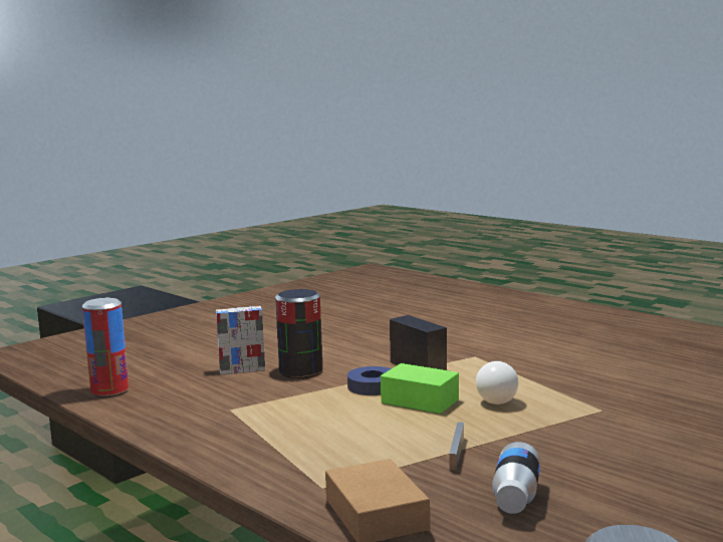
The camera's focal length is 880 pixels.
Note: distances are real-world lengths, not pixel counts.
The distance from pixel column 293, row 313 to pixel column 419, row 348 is 0.191 m.
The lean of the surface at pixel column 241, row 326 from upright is 0 deg.
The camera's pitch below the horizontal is 12 deg.
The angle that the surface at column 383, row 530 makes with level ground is 90 deg.
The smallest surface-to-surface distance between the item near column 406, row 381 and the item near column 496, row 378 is 0.023 m.
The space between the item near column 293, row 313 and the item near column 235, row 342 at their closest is 0.023 m.
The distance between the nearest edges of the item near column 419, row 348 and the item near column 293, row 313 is 0.106 m.
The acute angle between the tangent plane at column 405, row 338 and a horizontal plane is 90 deg.
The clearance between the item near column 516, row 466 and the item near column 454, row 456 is 0.049 m.
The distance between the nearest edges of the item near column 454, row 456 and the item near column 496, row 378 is 0.098 m.
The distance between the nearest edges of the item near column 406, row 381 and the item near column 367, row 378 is 0.007 m.
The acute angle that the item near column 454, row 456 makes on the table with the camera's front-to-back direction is 12 deg.
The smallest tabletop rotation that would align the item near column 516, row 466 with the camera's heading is 16 deg.
